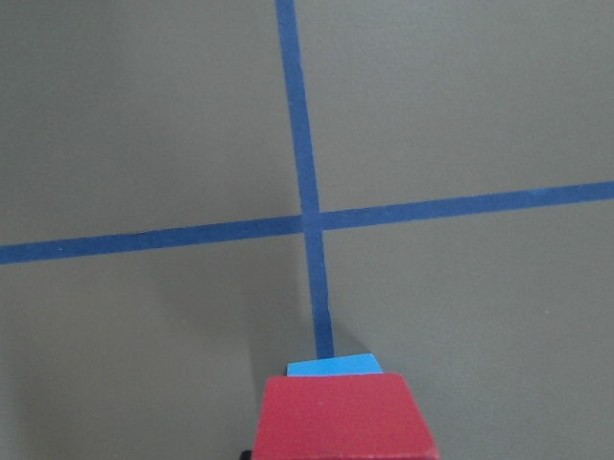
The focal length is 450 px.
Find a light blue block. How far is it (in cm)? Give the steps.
Location: (333, 365)
Edge pixels: (287, 367), (378, 363)
Apparent size = sqrt((378 - 287)**2 + (367 - 363)**2) = 91 px
True size ~ 5.0 cm
Distance from the camera = focal length * true size / apparent size = 450 * 5.0 / 91 = 24.7 cm
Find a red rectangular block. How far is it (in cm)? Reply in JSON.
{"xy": [342, 418], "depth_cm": 14.0}
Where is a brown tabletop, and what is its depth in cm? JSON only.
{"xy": [143, 115], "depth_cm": 24.0}
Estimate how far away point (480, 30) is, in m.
0.243
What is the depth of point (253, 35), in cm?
24.0
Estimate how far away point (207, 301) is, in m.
0.248
